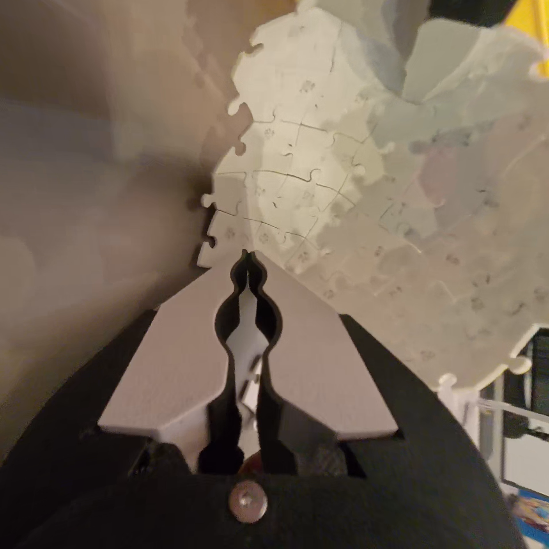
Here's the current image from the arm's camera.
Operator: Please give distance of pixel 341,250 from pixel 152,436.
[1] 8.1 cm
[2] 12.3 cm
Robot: 2
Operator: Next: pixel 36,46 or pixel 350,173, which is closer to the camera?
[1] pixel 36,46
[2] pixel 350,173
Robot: 1
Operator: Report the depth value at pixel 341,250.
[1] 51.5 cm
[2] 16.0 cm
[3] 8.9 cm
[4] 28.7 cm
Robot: 2
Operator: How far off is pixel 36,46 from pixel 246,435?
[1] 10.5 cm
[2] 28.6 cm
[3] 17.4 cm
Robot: 3
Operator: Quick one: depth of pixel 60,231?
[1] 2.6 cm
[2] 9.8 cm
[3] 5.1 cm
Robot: 2
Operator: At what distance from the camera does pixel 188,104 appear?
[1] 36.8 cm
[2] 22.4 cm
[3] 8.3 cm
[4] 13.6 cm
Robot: 4
